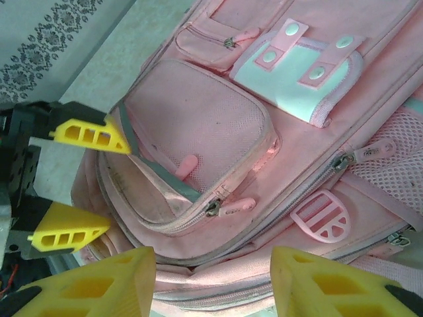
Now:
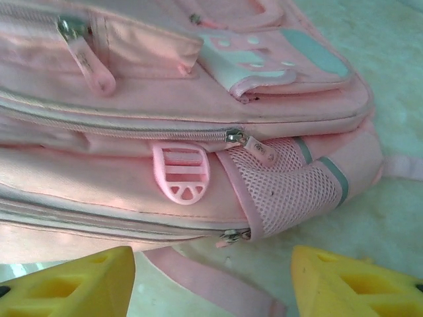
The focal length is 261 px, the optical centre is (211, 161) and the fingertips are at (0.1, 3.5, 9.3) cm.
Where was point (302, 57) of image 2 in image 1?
[348, 2]
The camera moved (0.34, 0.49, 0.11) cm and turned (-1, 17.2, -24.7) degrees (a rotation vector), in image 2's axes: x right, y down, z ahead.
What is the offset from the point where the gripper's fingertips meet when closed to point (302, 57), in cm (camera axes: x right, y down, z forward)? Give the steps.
In image 1: (348, 2)
Lens distortion: small
With the camera's turn undone = (348, 2) rotated by (1, -17.2, 24.7) degrees = (308, 65)
Disparity in y = 65 − 57 = 8 px, too small to triangulate
Estimated depth ≈ 26.4 cm
Right of the camera = (x − centre x) × depth / focal length = (302 − 211) × 26.4 / 261 = 9.2 cm
Down from the camera = (y − centre y) × depth / focal length = (57 − 161) × 26.4 / 261 = -10.5 cm
From the fingertips = (right, down, depth) − fingertips = (9.2, -10.5, 26.4) − (0.1, 3.5, 9.3) = (9.1, -14.0, 17.1) cm
Would the fingertips close on that exact spot? no
